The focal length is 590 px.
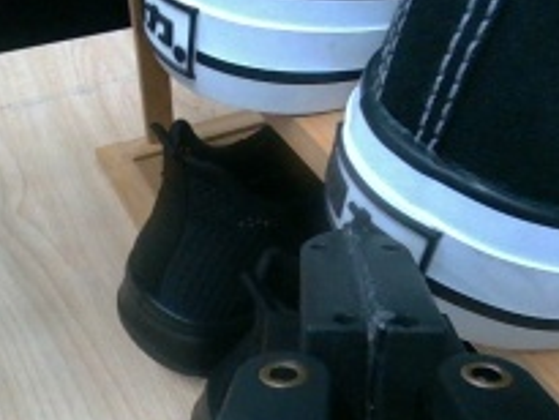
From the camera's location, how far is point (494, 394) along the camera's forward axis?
0.07 metres

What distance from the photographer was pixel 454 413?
0.220 ft

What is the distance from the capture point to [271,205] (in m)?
0.25

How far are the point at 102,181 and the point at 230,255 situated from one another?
0.614ft

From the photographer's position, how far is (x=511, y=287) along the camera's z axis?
0.12 meters

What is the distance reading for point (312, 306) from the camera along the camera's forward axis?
0.09m

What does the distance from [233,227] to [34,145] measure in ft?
0.80

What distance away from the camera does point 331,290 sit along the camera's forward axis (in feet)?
0.30

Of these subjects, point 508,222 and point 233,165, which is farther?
point 233,165

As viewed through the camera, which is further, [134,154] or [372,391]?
[134,154]

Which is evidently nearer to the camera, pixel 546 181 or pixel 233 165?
pixel 546 181

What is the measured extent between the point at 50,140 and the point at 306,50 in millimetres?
342

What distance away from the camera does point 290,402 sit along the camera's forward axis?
0.07 meters

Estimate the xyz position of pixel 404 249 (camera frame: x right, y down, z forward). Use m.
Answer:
(0.023, 0.007, 0.107)

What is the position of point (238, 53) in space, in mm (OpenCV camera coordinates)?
(-10, -37, 145)

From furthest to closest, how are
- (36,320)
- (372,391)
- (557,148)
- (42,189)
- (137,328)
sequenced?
(42,189)
(36,320)
(137,328)
(557,148)
(372,391)

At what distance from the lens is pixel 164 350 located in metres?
0.29

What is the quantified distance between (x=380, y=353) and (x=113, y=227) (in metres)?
0.33

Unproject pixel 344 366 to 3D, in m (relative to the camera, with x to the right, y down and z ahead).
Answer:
(0.009, 0.022, 0.080)

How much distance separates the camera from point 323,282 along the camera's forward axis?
0.09 metres

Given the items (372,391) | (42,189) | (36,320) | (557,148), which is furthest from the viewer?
(42,189)

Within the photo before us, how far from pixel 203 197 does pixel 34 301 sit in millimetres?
150
